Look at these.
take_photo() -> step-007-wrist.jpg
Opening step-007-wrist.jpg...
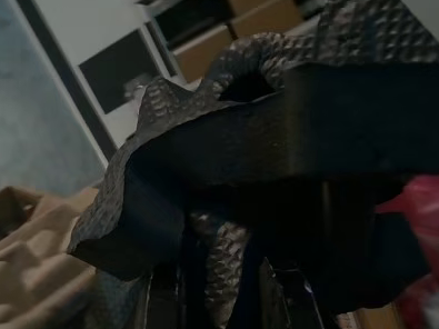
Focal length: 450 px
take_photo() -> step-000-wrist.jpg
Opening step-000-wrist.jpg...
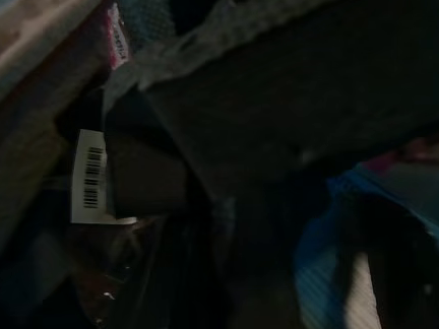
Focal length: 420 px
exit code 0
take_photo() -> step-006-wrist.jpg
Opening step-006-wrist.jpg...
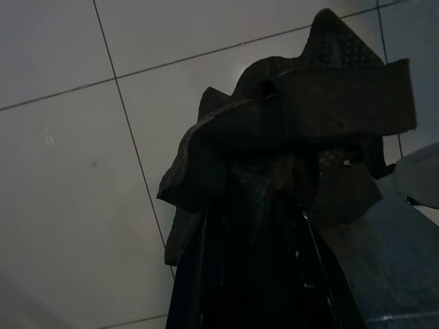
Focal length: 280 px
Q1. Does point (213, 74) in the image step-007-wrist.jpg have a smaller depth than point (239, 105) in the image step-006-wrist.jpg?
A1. No.

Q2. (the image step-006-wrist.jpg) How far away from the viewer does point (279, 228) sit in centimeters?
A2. 9 cm.

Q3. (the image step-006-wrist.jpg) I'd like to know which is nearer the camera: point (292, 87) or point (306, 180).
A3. Point (292, 87).

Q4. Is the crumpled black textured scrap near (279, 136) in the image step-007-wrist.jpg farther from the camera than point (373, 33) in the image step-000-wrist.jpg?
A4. Yes.

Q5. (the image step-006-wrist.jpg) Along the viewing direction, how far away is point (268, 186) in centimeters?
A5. 10 cm.

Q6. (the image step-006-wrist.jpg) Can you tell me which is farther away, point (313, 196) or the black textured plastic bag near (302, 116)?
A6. Point (313, 196).

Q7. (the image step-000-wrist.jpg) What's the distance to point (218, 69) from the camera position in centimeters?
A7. 6 cm.

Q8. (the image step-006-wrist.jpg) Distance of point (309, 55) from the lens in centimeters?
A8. 10 cm.

